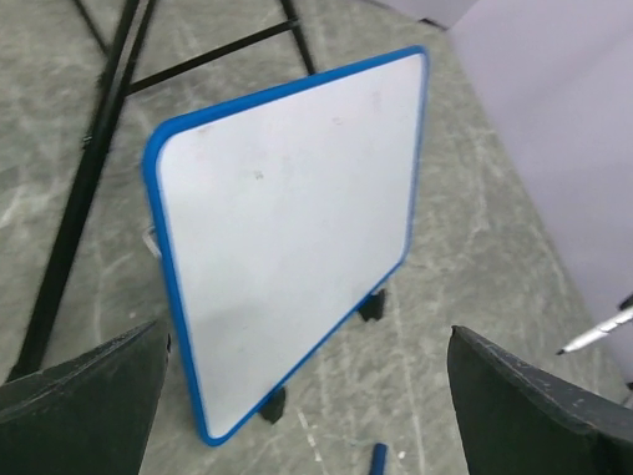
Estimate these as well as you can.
Under 30 inches from my fingertips to the marker at column 628, row 316?
yes

